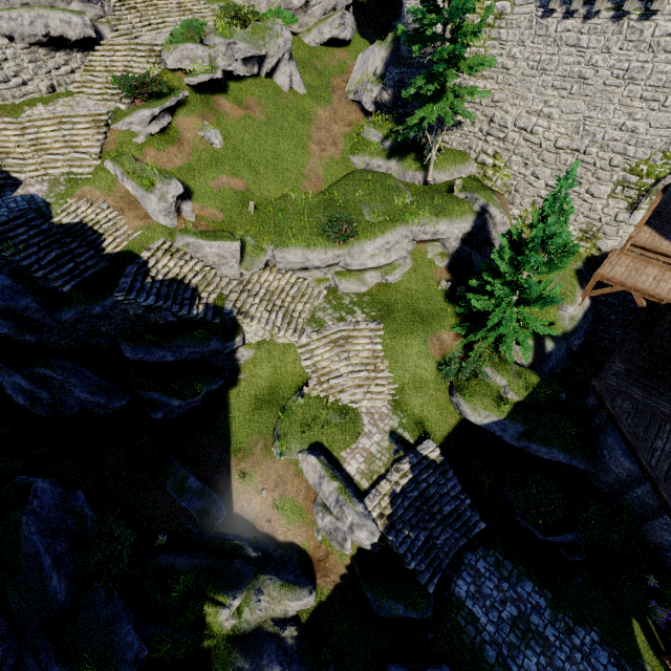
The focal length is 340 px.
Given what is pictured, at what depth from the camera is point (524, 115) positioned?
16.6 meters

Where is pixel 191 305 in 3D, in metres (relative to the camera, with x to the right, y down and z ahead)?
(-6.36, -1.32, 14.80)

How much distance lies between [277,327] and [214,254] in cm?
464

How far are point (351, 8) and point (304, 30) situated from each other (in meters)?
5.46

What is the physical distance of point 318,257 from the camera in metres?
16.7

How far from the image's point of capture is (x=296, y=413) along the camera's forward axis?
1505 centimetres

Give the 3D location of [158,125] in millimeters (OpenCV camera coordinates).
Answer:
(-8647, -10289, 16422)

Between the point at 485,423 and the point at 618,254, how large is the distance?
35.9ft

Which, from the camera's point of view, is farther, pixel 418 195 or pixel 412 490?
pixel 418 195

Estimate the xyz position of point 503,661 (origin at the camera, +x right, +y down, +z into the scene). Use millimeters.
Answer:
(5811, 11242, 11586)

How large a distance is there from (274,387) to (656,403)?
1615 cm

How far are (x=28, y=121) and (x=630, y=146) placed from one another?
91.2ft

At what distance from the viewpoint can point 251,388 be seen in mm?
16219

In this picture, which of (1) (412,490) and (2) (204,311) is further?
(2) (204,311)

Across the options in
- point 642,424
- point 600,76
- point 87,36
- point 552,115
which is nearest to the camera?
point 642,424

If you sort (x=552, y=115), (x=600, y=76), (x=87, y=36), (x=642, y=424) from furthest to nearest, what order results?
(x=87, y=36) → (x=552, y=115) → (x=600, y=76) → (x=642, y=424)

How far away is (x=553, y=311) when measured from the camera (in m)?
17.1

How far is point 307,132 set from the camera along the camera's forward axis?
20438mm

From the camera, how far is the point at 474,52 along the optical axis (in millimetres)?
16828

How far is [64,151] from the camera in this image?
1588 cm

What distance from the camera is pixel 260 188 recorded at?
18.6 m

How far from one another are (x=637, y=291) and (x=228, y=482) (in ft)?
66.8

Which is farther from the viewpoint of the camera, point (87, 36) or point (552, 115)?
point (87, 36)
